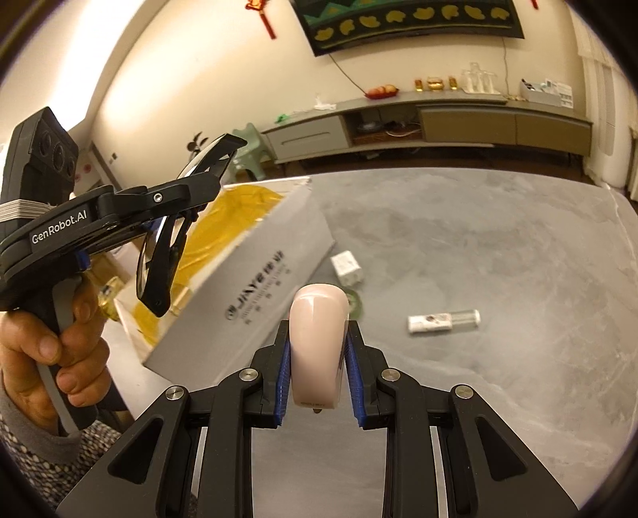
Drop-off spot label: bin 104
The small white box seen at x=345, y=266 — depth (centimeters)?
32.2 cm or so.
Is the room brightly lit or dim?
Brightly lit
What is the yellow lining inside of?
The open white cardboard box
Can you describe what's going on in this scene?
A black gripper with blue pads is holding a smooth pale pink object above a grey marbled table. On the left, a person's hand holds another black gripper beside an open white box with a yellow lining. A low cabinet with assorted items on it stands against the far wall, with a dark screen above it.
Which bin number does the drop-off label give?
Bin 104
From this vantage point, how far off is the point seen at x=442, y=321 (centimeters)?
Around 23.2 cm.
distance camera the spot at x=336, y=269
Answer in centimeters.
Roughly 32.7 cm.
